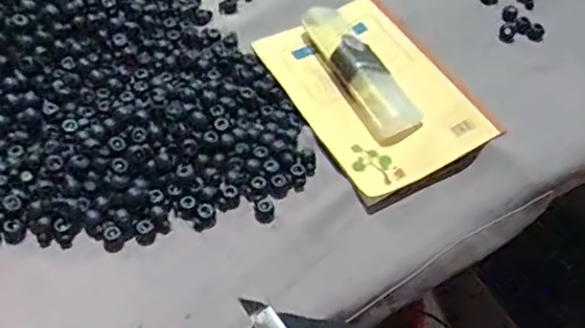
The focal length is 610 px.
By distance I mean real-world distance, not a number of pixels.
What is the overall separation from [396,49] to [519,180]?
172 mm

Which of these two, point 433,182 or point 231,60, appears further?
point 231,60

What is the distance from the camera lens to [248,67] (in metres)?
0.582

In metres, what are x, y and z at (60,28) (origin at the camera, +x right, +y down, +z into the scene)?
(-0.214, -0.124, 0.562)

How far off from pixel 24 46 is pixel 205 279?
0.896ft

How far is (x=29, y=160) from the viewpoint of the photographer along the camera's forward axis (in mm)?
488

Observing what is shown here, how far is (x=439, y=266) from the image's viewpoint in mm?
491

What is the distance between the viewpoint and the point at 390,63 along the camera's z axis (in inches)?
22.70

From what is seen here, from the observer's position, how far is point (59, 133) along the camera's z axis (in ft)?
1.659

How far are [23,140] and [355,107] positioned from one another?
28.4 cm

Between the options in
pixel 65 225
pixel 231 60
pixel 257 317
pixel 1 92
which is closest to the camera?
pixel 257 317

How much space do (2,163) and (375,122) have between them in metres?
0.309

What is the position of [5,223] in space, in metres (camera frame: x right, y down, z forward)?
(-0.217, 0.045, 0.461)

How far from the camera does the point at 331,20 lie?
0.597m

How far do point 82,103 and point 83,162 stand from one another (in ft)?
0.240

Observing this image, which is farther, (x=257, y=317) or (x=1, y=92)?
(x=1, y=92)

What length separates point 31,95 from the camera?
52.8 centimetres

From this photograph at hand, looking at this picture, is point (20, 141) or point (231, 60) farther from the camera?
point (231, 60)

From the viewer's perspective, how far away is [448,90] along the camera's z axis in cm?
54.9

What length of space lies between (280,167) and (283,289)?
0.355 feet

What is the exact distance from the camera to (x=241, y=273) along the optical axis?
458 mm

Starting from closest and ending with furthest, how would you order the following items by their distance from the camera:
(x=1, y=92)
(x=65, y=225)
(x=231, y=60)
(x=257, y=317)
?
1. (x=257, y=317)
2. (x=65, y=225)
3. (x=1, y=92)
4. (x=231, y=60)

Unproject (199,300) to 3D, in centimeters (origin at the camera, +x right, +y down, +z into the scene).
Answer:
(-6.8, 9.9, 44.2)
